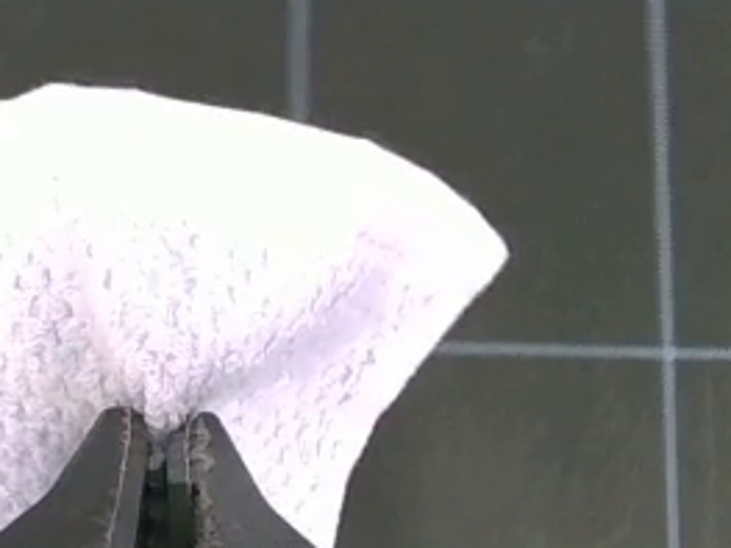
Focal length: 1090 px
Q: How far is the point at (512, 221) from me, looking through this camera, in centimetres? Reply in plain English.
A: The photo places the point at (512, 221) at a depth of 32.3 centimeters.
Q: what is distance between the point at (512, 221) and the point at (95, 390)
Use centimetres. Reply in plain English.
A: The estimated distance from the point at (95, 390) to the point at (512, 221) is 19.0 centimeters.
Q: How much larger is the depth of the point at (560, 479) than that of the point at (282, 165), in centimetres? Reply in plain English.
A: The depth of the point at (560, 479) minus the depth of the point at (282, 165) comes out to 15.1 centimeters.
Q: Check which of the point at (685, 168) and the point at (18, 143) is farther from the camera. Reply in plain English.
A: Between the point at (685, 168) and the point at (18, 143), the more distant from the lens is the point at (685, 168).
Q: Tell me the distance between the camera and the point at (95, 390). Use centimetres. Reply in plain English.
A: The range from the camera to the point at (95, 390) is 15.3 centimeters.
